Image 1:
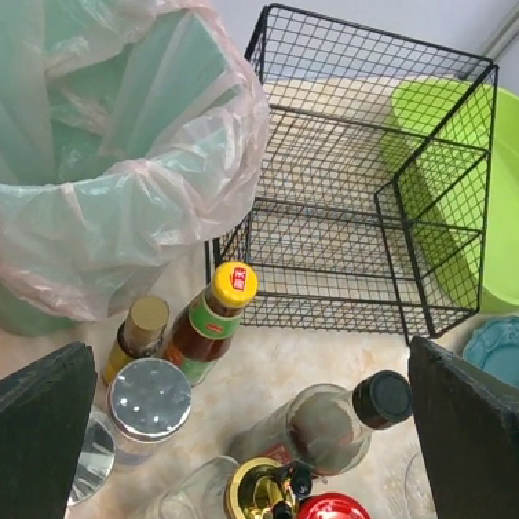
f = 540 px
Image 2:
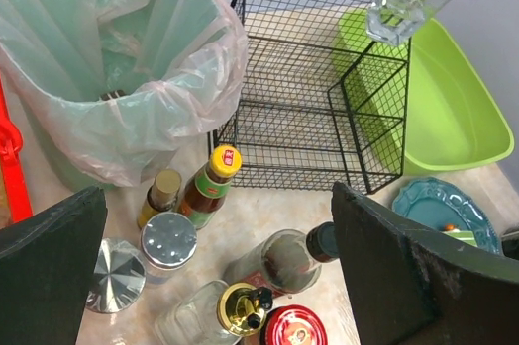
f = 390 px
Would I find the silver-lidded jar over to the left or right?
left
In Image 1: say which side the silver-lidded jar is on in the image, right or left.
left
